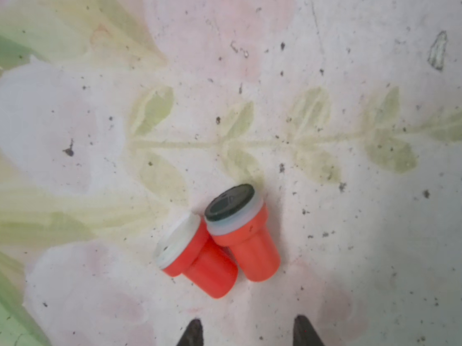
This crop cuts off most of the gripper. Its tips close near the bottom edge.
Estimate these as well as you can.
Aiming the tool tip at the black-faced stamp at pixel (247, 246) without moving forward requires 0.0 cm right and 1.3 cm up.
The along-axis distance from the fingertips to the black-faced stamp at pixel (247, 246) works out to 2.7 cm.
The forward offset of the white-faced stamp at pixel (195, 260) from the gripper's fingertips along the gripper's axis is 2.6 cm.
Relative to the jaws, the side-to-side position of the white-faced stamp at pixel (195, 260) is 2.1 cm left.
